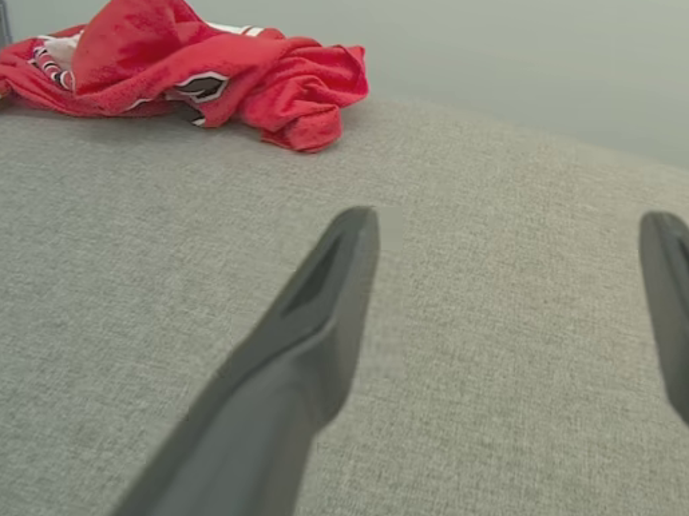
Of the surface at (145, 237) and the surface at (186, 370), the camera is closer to the surface at (186, 370).
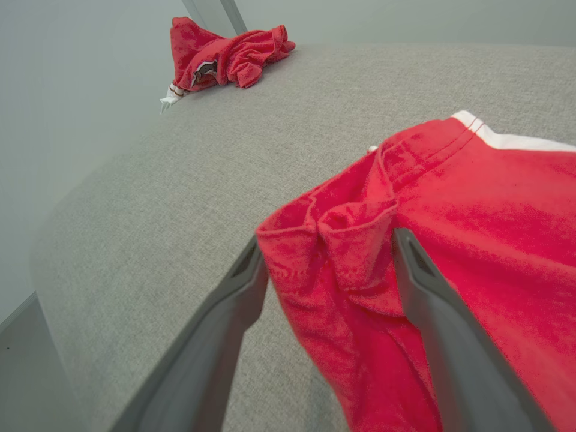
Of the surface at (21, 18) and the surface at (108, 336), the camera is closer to the surface at (108, 336).
